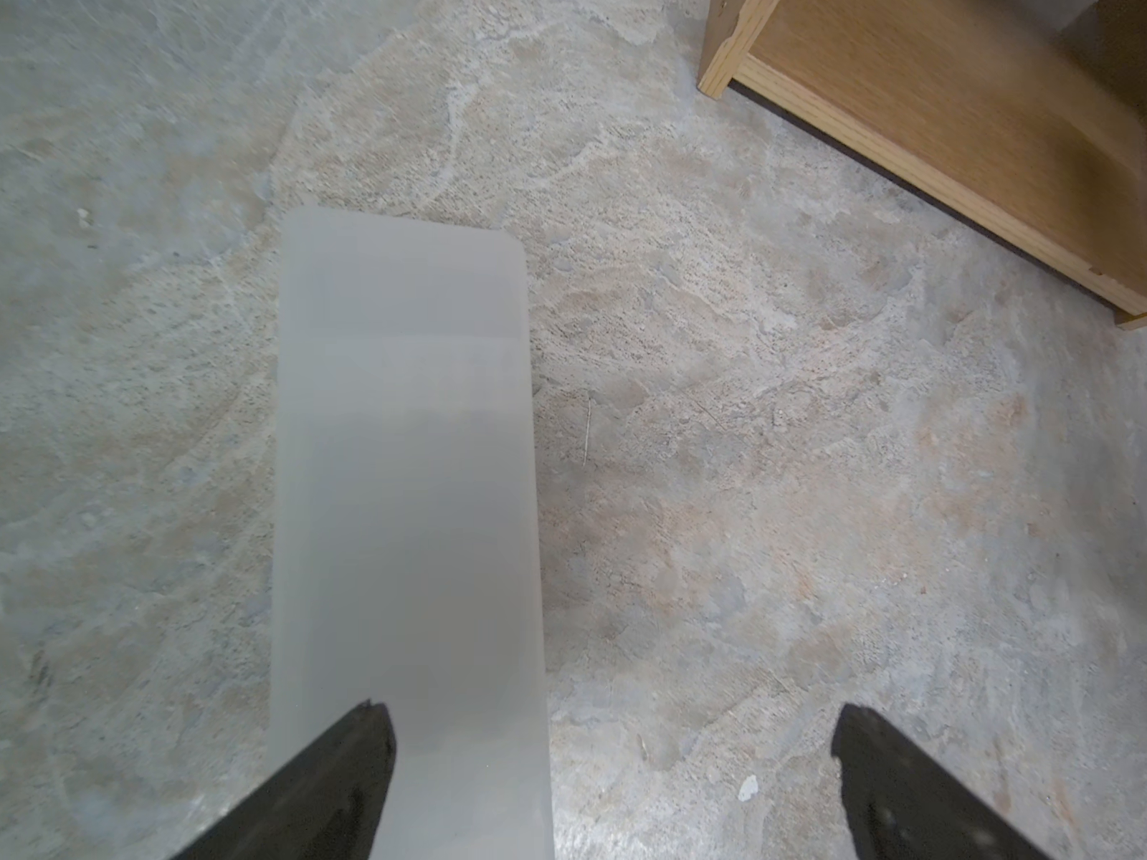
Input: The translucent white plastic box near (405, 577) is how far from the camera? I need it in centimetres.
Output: Maybe 14.0 centimeters.
